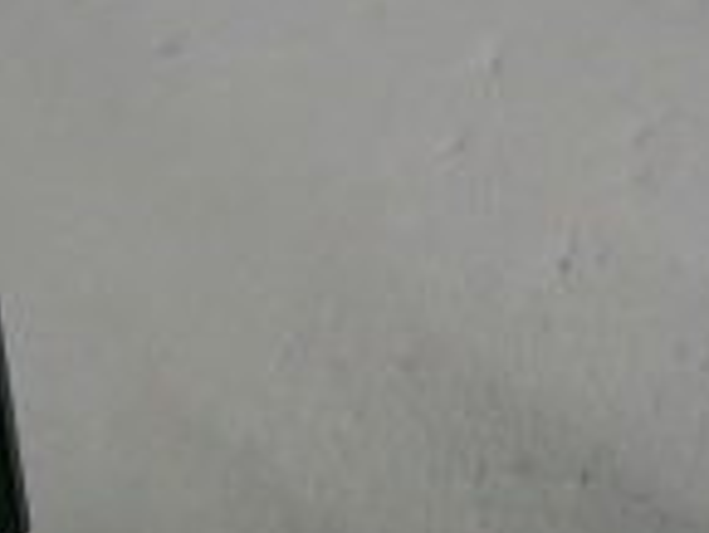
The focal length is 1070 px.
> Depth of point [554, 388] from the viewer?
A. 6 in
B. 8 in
A
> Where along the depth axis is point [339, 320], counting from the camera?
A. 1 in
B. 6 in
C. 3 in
B
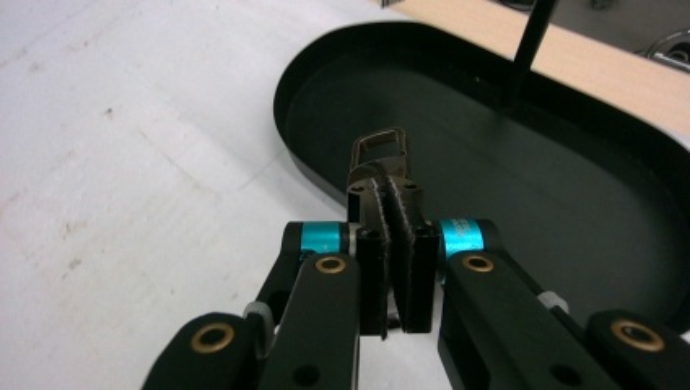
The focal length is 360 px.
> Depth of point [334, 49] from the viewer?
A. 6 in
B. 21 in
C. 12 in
C
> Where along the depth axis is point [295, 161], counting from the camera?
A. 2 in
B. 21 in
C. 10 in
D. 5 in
C
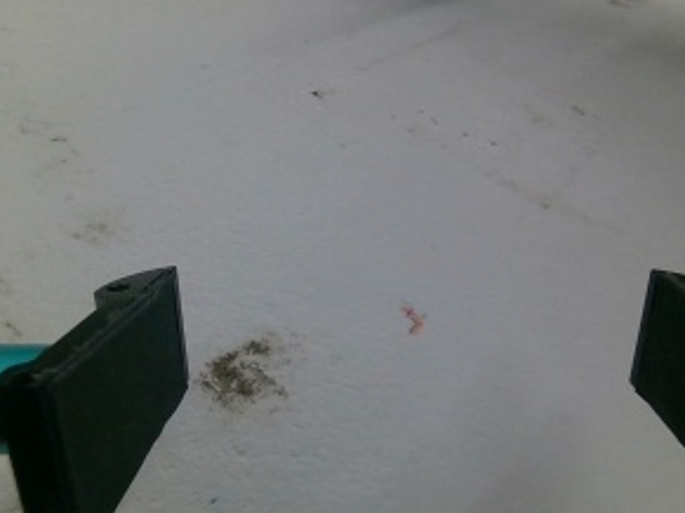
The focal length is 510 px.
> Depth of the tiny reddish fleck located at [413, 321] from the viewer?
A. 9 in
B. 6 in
B
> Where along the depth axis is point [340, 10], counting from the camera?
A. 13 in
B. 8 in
A
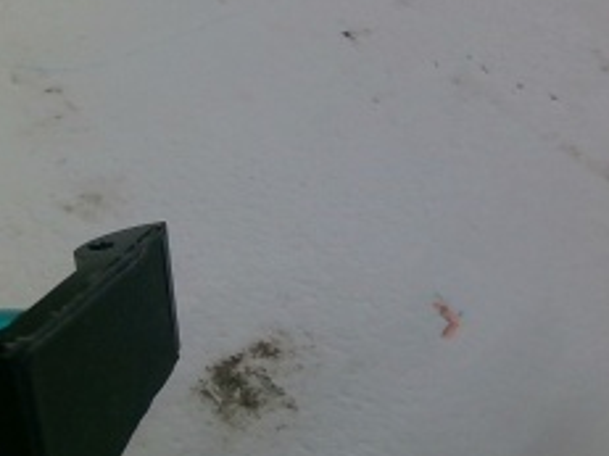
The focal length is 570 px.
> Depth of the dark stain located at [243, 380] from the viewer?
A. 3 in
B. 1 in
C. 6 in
C
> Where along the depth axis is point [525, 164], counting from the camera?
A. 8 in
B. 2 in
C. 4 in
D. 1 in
A
